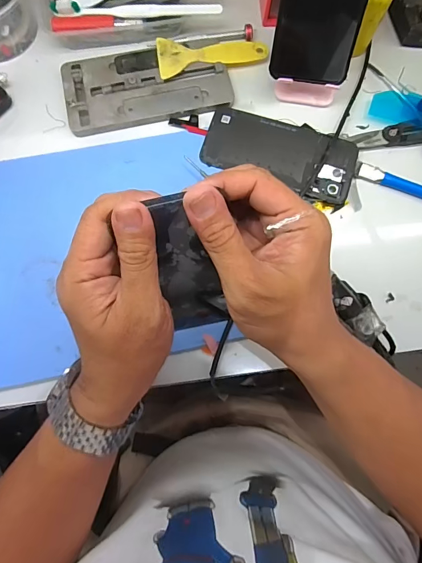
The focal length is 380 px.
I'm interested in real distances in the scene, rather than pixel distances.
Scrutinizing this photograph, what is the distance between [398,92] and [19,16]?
0.440 m

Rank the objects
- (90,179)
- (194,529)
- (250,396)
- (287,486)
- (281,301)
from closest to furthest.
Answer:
(281,301), (194,529), (287,486), (90,179), (250,396)

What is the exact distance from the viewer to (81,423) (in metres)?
0.262

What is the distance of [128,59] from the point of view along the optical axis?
0.403 metres

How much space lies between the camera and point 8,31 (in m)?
0.408

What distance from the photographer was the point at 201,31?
0.421 m

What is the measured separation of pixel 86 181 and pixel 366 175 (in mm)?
294

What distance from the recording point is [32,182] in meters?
0.388

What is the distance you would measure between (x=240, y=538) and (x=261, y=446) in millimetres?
119

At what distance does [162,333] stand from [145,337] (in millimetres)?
13

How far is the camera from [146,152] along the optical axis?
39.0 cm

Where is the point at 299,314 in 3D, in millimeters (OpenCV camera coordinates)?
(51, 18, 224)

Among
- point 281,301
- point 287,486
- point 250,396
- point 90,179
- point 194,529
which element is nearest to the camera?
point 281,301

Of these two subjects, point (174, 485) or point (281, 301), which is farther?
point (174, 485)

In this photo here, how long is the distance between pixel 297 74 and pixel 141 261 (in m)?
0.281

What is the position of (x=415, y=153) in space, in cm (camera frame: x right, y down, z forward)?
(22.3, -14.1, 40.3)

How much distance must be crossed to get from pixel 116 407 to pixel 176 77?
337mm

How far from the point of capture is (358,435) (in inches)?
11.28

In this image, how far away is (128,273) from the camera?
0.718 ft

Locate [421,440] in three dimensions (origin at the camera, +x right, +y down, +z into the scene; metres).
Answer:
(0.145, 0.107, 0.278)

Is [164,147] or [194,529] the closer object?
[194,529]

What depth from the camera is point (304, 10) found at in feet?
1.076

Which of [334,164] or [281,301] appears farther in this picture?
[334,164]
